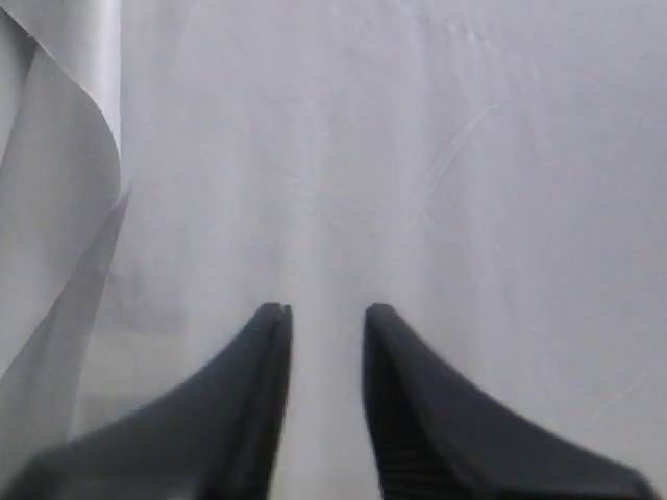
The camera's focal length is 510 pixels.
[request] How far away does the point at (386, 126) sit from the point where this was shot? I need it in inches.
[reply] Maybe 18.9 in.
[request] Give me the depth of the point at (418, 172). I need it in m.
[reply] Close to 0.477 m.
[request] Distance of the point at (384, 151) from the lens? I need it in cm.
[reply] 47.3 cm, roughly.
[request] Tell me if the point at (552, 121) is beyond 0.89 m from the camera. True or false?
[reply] false
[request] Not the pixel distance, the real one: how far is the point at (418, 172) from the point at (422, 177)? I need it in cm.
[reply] That's roughly 0.6 cm.
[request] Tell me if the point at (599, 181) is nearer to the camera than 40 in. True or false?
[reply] true
